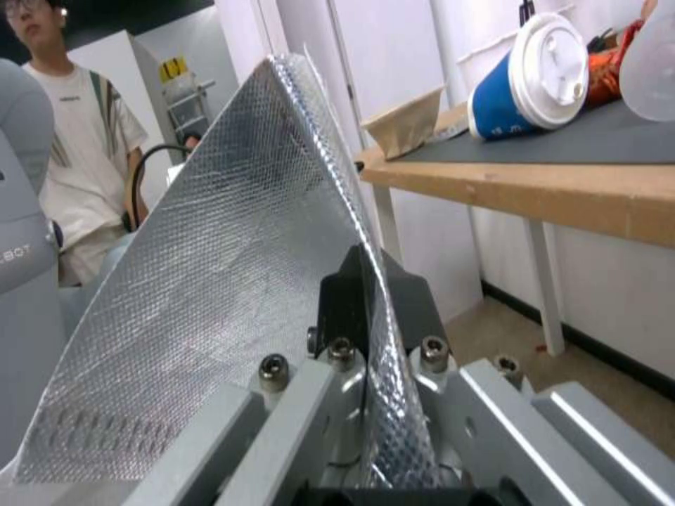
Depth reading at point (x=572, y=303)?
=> 114.2 centimetres
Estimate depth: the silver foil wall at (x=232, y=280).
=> 17.4 centimetres
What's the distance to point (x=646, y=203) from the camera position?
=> 17.4 centimetres
